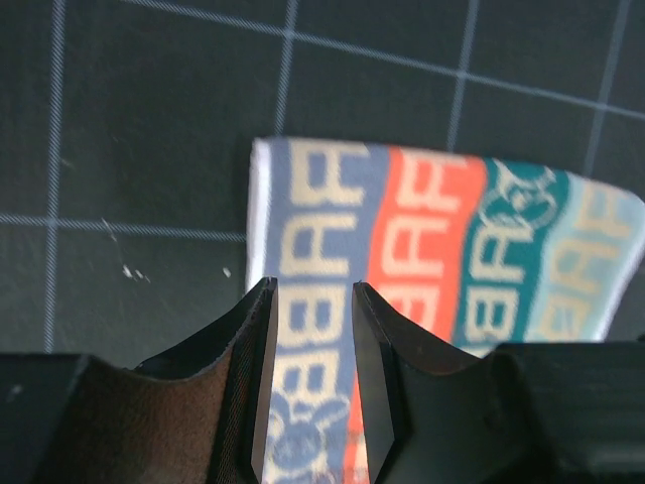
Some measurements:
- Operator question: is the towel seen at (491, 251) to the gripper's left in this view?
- No
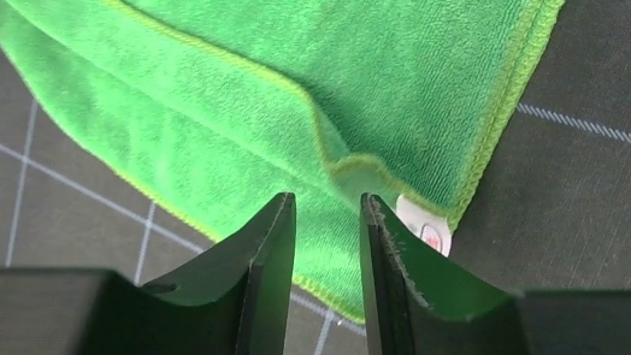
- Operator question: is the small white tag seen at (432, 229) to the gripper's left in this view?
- No
